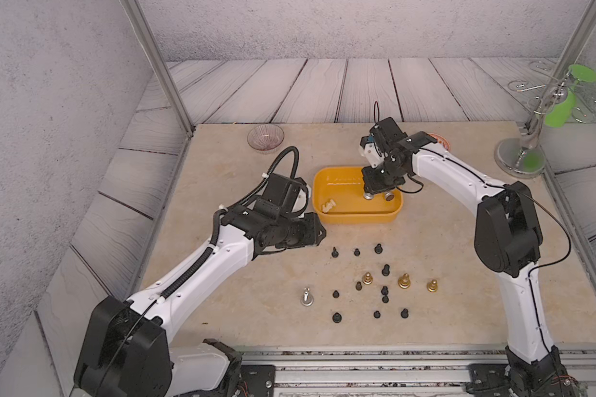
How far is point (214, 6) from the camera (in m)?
0.956
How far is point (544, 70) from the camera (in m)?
0.974
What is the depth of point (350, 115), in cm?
124.1
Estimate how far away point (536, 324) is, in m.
0.619
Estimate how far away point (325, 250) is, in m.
0.942
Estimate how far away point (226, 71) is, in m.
1.110
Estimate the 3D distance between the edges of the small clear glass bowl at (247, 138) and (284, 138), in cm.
11.8
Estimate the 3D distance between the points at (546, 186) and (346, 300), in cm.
69.1
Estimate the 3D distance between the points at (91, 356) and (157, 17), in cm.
83.8
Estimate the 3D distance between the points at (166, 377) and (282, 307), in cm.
42.9
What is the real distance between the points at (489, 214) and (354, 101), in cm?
72.3
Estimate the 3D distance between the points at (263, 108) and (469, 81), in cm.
67.5
